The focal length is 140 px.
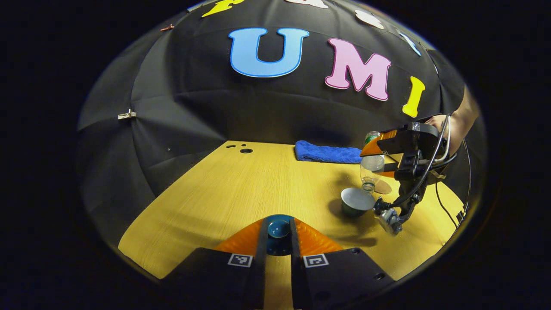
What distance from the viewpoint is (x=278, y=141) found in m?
0.662

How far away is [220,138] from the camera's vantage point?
0.658 meters

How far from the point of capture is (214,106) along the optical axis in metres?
0.535

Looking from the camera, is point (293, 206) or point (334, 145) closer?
point (293, 206)

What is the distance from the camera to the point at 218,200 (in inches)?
10.52

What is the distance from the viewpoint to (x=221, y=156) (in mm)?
507

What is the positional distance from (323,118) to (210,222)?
23.57 inches

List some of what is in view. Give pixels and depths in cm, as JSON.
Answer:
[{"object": "dark teal teacup lid", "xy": [278, 227], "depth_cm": 12.0}, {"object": "light wooden tabletop", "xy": [224, 194], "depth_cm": 29.0}, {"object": "bottle", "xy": [372, 165], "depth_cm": 23.8}, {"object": "folded blue cloth", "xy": [326, 152], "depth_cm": 57.3}]

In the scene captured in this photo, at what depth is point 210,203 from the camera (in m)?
0.252

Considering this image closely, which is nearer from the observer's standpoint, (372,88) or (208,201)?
(208,201)

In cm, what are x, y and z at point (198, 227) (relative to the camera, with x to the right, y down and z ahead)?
(-13.9, 14.3, 18.6)

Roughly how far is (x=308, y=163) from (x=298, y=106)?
10.98 inches

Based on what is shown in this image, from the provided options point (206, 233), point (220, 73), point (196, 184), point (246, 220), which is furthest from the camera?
point (220, 73)

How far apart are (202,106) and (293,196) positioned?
0.572 m

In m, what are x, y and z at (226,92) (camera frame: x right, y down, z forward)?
(-0.211, -0.312, 0.498)

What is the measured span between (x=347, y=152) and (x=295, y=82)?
0.421m

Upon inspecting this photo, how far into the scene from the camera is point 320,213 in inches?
9.83

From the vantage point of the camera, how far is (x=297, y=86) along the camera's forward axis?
49.0 cm
